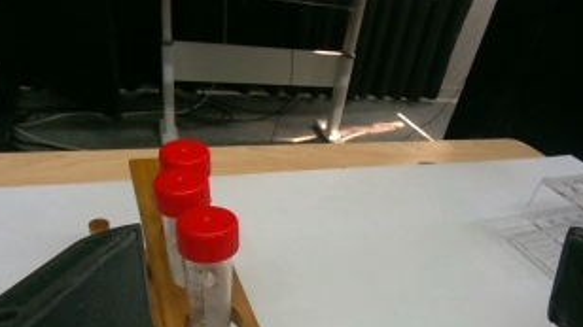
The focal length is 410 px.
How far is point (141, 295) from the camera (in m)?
0.081
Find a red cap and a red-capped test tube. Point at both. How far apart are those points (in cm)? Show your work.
Red cap: at (209, 222), depth ≈ 13.6 cm
Red-capped test tube: at (180, 186), depth ≈ 15.1 cm
Gap across the image ≈ 2.0 cm
Depth gap = 15.1 - 13.6 = 1.5 cm
Distance = sqrt(gap across the image^2 + depth gap^2) = sqrt(2.0^2 + 1.5^2) = 2.5 cm
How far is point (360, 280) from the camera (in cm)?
32.2
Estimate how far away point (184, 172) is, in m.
0.158
